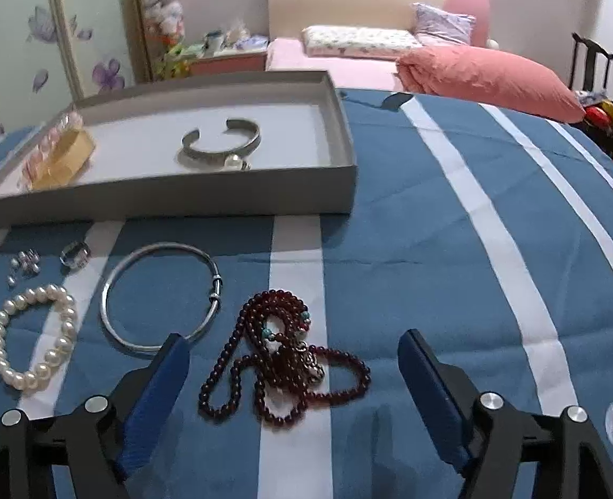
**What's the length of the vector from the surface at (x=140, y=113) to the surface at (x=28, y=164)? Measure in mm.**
160mm.

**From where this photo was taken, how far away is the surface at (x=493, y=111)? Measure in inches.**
14.1in.

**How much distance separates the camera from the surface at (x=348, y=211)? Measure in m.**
0.201m.

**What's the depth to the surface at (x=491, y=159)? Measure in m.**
0.263m.

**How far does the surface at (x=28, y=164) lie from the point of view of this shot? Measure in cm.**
19.7cm.

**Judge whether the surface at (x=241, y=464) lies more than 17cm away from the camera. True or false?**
False.

